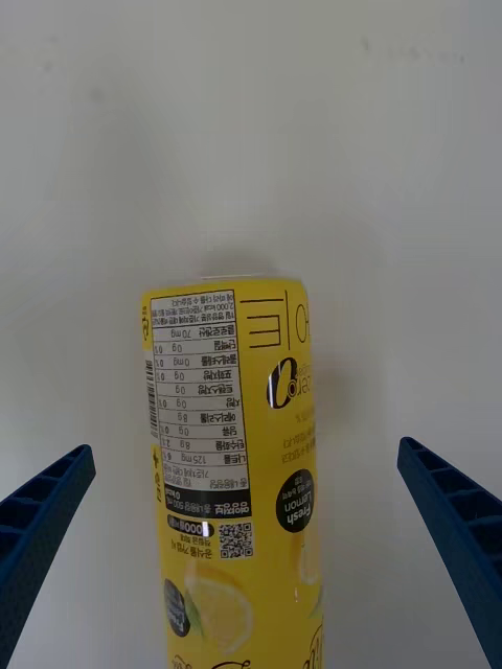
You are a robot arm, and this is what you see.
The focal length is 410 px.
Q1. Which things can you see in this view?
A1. I can see a yellow labelled drink bottle, a pale plain surface and two dark blue gripper fingers.

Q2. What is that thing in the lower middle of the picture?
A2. It is a yellow bottle with a printed label.

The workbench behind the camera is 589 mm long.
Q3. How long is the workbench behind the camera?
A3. The workbench is 589 mm long.

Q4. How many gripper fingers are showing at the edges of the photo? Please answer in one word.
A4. Two

Q5. Where along the depth axis is pixel column 299, row 313, counting from the camera, in centimeters? Number only.
A5. 14.3

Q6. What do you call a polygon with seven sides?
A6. A heptagon

Q7. Which is nearest the camera out of pixel column 103, row 319 and the bottle at pixel column 232, row 471?
A7. bottle at pixel column 232, row 471

